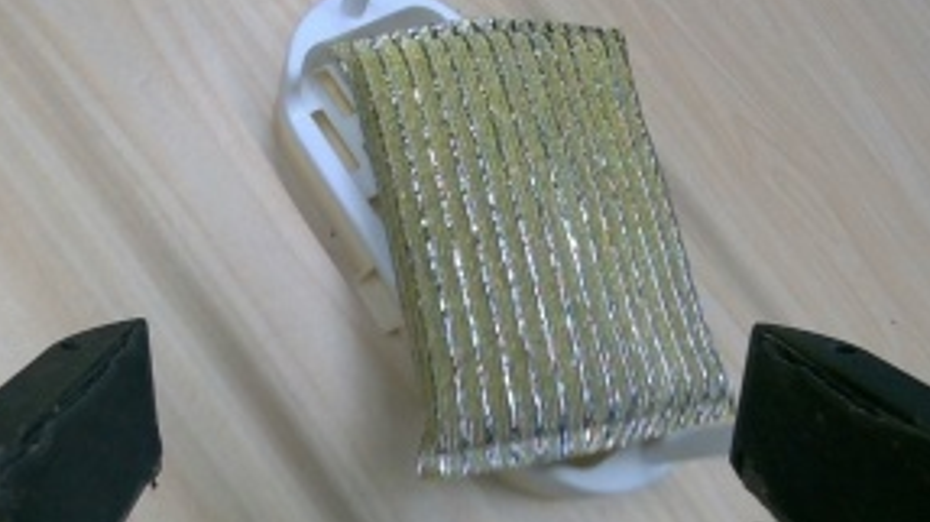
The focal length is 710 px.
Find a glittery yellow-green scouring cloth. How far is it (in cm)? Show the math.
Position in the image: (565, 351)
Edge pixels: (490, 19), (579, 455)
Size in the image = √((579 − 490)² + (455 − 19)²) = 445 px
Actual size ≈ 12.3 cm
Distance = focal length × actual size ÷ size in the image = 710 × 12.3 ÷ 445 = 19.6 cm
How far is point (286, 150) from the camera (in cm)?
21.5
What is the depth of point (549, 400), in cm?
17.5
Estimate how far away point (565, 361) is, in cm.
17.9
